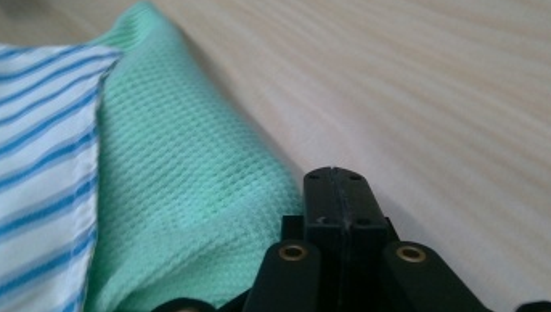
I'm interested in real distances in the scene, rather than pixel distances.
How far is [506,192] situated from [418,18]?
87mm

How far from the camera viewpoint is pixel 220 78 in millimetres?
158

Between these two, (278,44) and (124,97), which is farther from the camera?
(278,44)

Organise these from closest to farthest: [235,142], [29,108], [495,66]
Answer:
[235,142], [495,66], [29,108]

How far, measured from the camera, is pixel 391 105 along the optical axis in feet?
0.448

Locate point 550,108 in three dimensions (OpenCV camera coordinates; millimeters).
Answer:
(102, -18, 124)

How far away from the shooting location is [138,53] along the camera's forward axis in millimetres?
157

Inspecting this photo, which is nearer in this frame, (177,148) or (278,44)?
(177,148)

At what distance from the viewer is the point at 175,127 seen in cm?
11.8

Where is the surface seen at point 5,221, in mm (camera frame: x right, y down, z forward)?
(-85, 21, 114)

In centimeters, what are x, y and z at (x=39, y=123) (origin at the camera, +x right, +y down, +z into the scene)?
(-10.0, -1.4, 15.4)

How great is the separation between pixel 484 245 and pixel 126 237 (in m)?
0.108

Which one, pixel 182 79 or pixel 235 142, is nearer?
pixel 235 142

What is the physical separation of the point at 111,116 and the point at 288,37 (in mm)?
83

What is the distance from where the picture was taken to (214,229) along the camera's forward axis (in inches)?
3.62

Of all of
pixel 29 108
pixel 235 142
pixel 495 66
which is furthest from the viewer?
pixel 29 108

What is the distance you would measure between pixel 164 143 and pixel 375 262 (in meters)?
0.076

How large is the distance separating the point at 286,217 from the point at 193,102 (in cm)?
6.2

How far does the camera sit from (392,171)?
0.123m

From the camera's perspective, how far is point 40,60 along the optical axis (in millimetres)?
176

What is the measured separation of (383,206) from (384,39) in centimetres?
7.8

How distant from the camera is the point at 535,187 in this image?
0.111 metres

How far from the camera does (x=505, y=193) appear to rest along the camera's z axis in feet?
0.369
